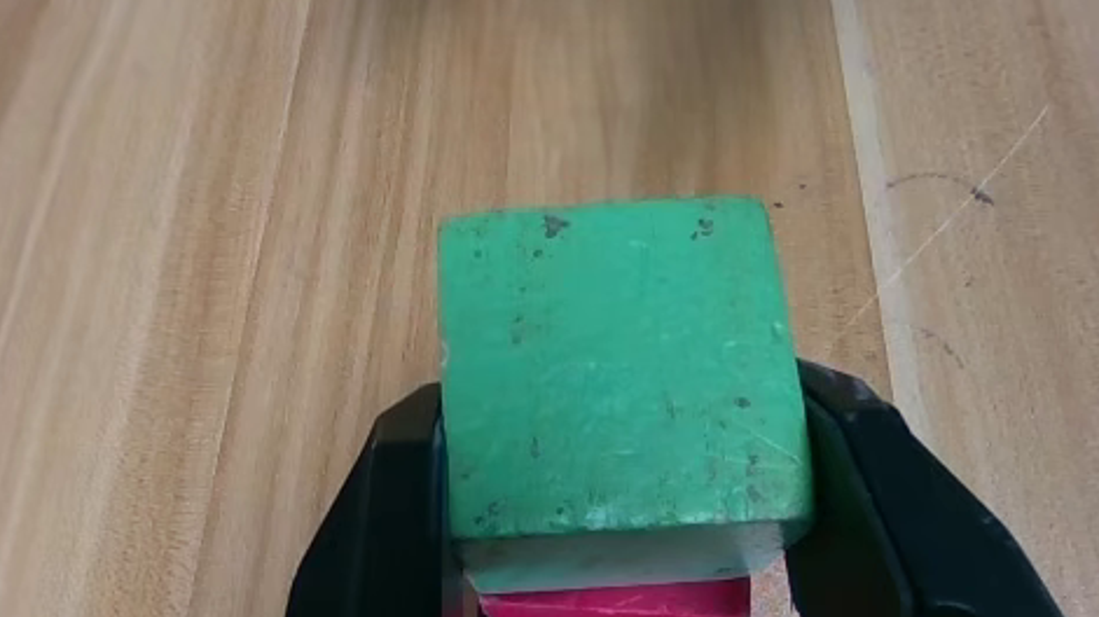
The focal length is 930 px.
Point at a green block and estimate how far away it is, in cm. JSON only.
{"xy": [625, 414], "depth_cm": 9.9}
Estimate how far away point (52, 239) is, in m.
0.227
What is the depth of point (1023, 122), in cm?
21.2
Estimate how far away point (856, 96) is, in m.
0.220
